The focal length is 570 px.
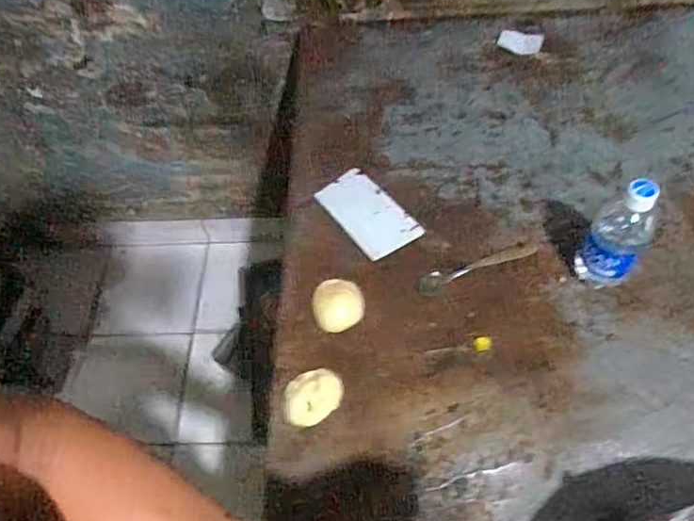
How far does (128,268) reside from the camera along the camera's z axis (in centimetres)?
172.6

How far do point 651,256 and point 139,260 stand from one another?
1438mm

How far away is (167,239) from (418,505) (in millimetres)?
1351

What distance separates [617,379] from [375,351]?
28.1cm

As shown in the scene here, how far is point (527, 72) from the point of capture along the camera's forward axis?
929 millimetres

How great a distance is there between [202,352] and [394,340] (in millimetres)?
967

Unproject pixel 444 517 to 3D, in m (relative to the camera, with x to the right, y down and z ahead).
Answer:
(0.103, 0.269, 0.593)

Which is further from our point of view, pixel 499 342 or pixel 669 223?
pixel 669 223

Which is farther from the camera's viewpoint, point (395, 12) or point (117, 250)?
point (117, 250)

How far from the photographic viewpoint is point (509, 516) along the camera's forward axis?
23.12 inches

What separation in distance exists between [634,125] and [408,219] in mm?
364

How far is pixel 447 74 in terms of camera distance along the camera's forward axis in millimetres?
915

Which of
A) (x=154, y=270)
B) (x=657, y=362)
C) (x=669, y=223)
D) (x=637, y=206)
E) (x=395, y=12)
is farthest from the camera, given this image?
(x=154, y=270)

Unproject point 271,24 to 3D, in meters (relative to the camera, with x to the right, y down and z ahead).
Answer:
(-0.142, -0.446, 1.067)

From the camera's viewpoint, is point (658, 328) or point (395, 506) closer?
point (395, 506)

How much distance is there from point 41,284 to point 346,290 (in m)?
1.308

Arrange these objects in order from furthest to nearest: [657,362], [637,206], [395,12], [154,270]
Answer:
[154,270] → [395,12] → [657,362] → [637,206]

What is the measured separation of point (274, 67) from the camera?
3.613 ft

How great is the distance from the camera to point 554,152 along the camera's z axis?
83.0 centimetres

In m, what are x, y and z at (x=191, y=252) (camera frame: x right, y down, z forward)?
(-0.476, -0.026, 1.727)

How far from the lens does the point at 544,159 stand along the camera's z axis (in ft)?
2.701

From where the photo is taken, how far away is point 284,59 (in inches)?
41.58

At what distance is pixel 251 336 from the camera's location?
4.846 ft
